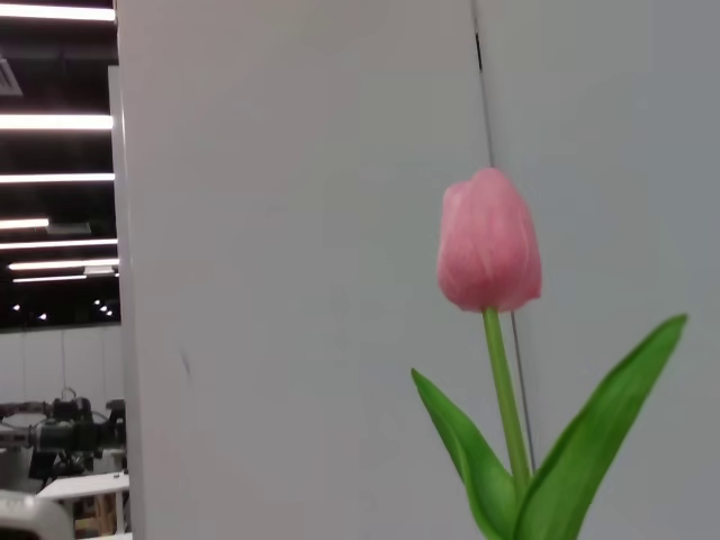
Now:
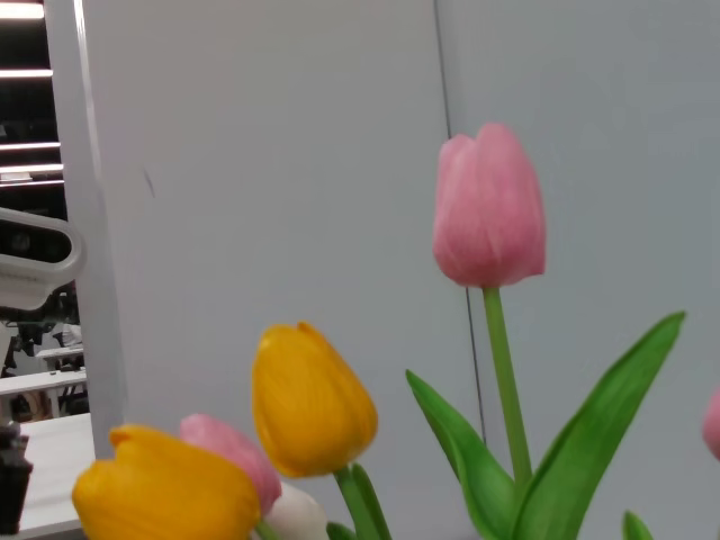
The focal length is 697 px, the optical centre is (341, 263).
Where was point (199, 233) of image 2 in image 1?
[237, 420]
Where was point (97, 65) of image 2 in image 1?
[140, 246]
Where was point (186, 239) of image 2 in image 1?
[222, 427]
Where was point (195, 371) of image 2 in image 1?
out of view
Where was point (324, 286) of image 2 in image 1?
[372, 477]
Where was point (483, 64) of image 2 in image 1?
[548, 231]
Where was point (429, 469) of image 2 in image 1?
out of view
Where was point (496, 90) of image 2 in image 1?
[564, 258]
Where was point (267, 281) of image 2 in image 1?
[308, 473]
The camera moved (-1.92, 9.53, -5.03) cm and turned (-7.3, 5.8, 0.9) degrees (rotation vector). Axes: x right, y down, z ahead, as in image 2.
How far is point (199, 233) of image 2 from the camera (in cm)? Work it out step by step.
Same point in image 1: (237, 420)
Lens distortion: small
Corrected for the turn = (237, 420) rotated by (7.3, -5.8, -0.9) degrees = (168, 333)
Parallax in y = 333 − 233 = 100 px
Pixels from centre = 333 − 263 = 70 px
Depth = (focal length × move down − pixels from centre × move ahead) ÷ parallax = (697 × 9.53 − 70 × (-5.03)) ÷ 100 = (6642.41 − (-352.1)) ÷ 100 = 6994.51 ÷ 100 = 69.9 cm
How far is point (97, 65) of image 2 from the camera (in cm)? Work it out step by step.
Same point in image 1: (140, 246)
Lens distortion: small
Corrected for the turn = (140, 246) rotated by (7.3, -5.8, -0.9) degrees = (57, 158)
Parallax in y = 158 − 65 = 93 px
Pixels from centre = 158 − 263 = -105 px
Depth = (focal length × move down − pixels from centre × move ahead) ÷ parallax = (697 × 9.53 − (-105) × (-5.03)) ÷ 93 = (6642.41 − 528.15) ÷ 93 = 6114.26 ÷ 93 = 65.7 cm
